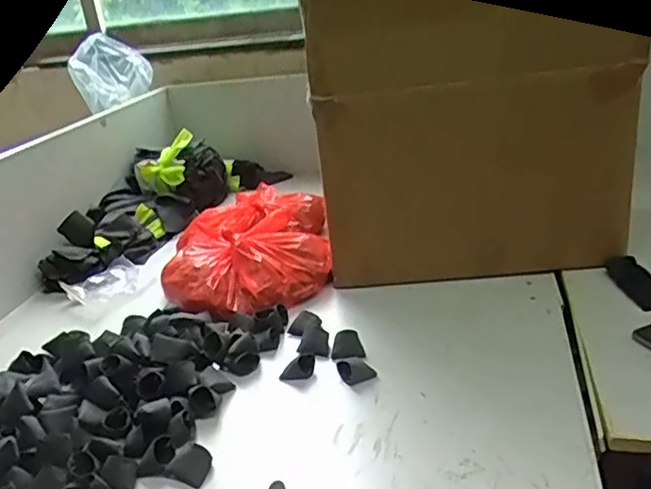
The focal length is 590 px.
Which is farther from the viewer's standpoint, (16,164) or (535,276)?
(16,164)

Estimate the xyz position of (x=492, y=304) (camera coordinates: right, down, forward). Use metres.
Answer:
(0.264, 0.094, 0.933)

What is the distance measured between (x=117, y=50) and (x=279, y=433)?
101.7cm

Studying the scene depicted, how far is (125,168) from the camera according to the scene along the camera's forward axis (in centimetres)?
128.3

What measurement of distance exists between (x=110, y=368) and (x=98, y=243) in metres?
0.418

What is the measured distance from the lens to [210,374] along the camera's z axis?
733mm

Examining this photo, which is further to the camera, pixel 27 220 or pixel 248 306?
pixel 27 220

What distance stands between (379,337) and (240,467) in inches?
10.98

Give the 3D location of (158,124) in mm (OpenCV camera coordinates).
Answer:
(-384, -275, 1356)

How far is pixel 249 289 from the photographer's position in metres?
0.888

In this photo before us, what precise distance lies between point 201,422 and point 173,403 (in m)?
0.039

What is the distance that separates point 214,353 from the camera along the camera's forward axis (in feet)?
2.513

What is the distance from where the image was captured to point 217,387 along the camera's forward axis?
72.5 centimetres

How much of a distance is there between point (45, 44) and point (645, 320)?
5.693 ft

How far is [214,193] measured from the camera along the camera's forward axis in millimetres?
1326

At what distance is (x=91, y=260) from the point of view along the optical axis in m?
1.047

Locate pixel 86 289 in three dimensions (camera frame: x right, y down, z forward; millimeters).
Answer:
(-403, 76, 998)

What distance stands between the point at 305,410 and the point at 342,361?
81 millimetres

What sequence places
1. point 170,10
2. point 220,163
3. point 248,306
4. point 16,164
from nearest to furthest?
point 248,306 → point 16,164 → point 220,163 → point 170,10

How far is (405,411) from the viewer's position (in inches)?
26.15

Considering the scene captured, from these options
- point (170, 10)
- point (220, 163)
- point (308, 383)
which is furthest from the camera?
point (170, 10)

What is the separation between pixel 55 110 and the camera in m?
1.671

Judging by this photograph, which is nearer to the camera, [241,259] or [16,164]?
[241,259]
